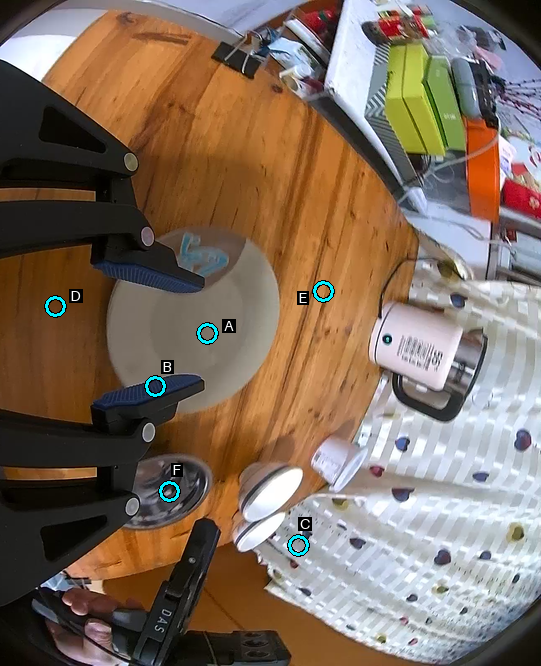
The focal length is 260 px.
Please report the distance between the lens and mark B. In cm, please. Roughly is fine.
Looks like 9 cm.

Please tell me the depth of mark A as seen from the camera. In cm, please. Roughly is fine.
It's 21 cm away.

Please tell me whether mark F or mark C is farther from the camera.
The more distant is mark C.

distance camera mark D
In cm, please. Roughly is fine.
Around 14 cm.

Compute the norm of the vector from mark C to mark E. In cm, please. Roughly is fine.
Best guess: 104 cm.

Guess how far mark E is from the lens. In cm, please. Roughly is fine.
Around 33 cm.

